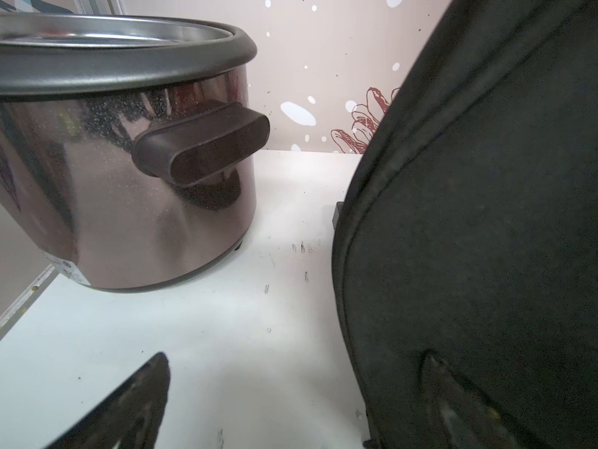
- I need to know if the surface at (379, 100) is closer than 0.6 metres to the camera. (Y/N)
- Y.
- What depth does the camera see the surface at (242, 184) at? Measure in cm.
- Close to 21.5 centimetres.
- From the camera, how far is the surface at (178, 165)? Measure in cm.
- Around 12.6 centimetres.
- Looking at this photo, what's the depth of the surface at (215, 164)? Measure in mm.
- I'd say 143 millimetres.
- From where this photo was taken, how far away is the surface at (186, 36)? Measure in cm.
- 22.9 centimetres.
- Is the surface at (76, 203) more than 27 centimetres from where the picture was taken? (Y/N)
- N.
